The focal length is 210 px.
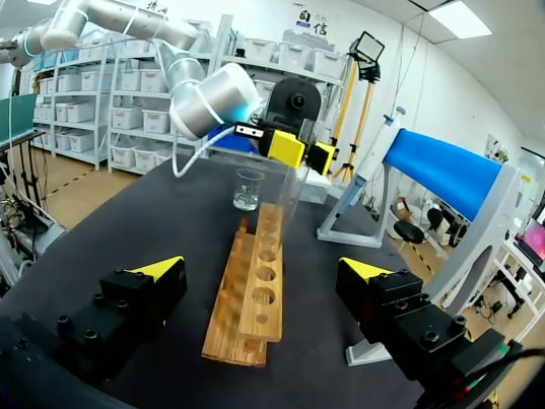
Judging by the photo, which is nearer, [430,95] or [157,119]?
[157,119]

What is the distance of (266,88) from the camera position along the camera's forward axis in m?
1.657

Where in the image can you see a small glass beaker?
(247, 191)

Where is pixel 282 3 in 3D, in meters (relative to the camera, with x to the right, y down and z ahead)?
(0.151, -2.267, 1.629)

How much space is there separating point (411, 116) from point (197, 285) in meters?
2.996

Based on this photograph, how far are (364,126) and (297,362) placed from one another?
258.4 centimetres

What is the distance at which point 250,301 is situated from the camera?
0.580 feet

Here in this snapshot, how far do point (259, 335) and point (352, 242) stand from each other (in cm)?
36.3

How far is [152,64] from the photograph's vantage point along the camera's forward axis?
1879 mm

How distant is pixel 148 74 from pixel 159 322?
230.9 centimetres

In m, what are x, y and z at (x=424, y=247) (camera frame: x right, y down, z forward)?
(1.873, 0.566, 2.118)

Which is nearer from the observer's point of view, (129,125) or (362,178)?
(362,178)

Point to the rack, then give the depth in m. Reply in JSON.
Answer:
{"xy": [254, 294], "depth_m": 0.189}

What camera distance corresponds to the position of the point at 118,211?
35.9 centimetres

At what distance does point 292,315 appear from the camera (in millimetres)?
266

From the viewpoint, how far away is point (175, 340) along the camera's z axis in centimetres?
18.9

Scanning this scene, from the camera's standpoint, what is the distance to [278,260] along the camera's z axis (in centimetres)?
23.7

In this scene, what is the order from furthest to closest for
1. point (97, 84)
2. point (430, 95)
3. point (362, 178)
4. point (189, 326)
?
point (430, 95) → point (97, 84) → point (362, 178) → point (189, 326)

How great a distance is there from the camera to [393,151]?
12.39 inches
